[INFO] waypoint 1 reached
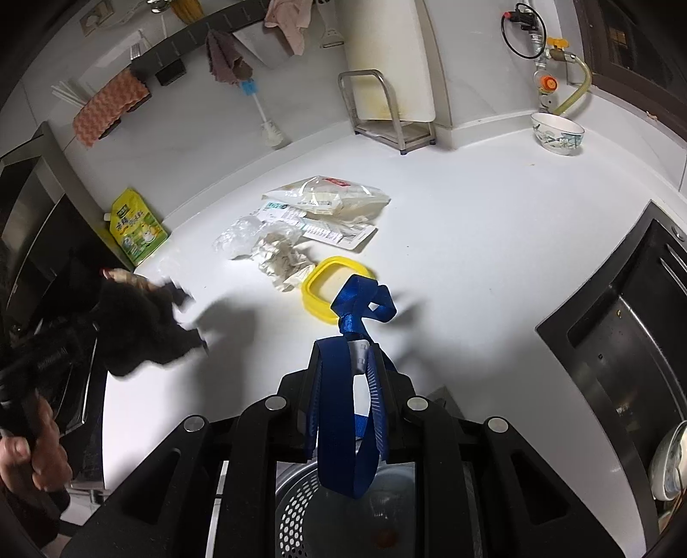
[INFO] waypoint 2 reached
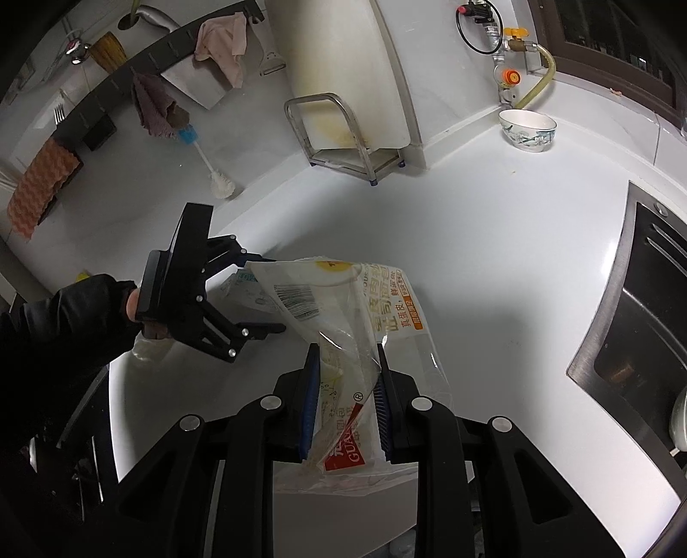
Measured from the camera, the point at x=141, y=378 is 33.0 centimeters away.
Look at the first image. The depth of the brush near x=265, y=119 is 48.1 centimeters.
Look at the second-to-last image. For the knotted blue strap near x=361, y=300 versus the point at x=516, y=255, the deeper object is the point at x=516, y=255.
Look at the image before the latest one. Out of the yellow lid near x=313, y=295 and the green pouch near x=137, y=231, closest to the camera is the yellow lid.
